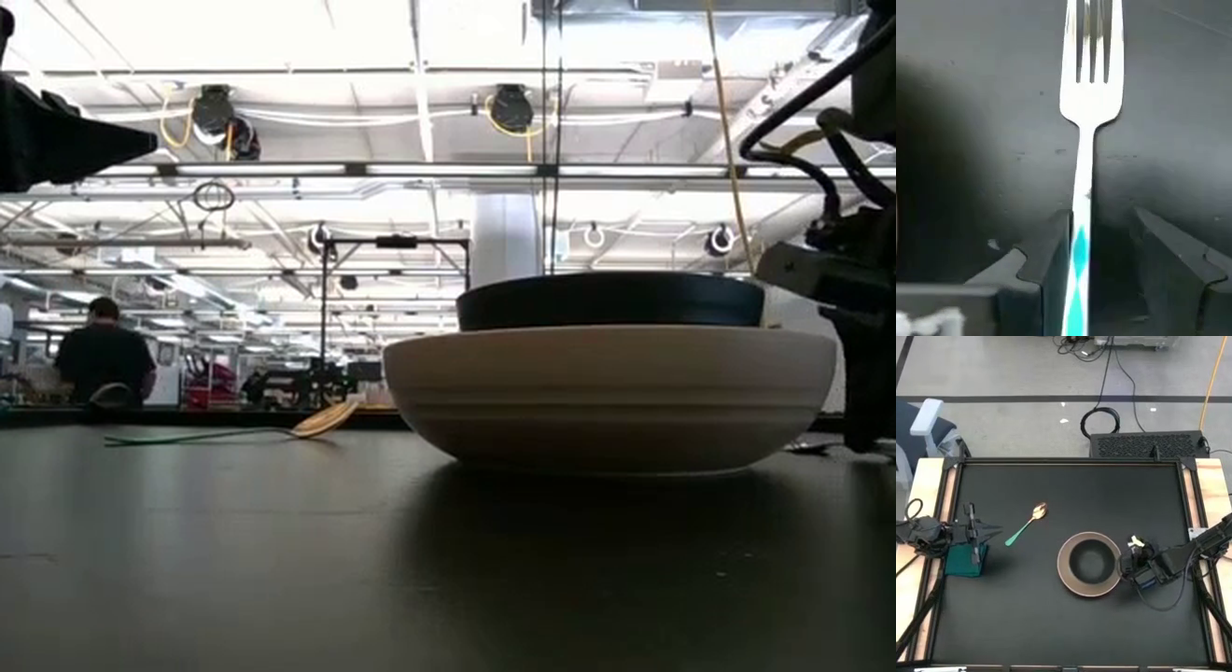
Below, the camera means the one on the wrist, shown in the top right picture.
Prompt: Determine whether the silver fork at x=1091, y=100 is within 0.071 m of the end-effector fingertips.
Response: Yes

